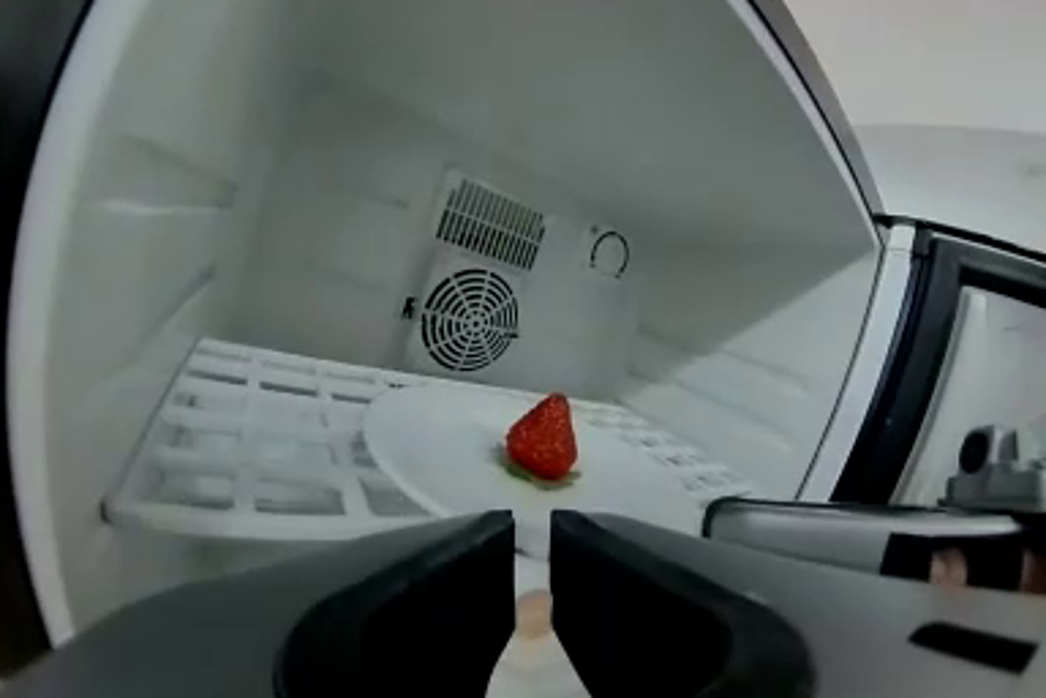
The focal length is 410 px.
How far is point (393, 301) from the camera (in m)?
0.28
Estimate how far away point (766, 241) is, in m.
0.30
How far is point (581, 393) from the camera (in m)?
0.40
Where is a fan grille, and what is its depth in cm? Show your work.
Location: (469, 309)
Edges: (420, 320), (516, 320)
Span in the image = 516 - 420 = 96 px
True span ≈ 7.5 cm
Depth = focal length × true span / span in the image = 410 × 7.5 / 96 = 32.0 cm
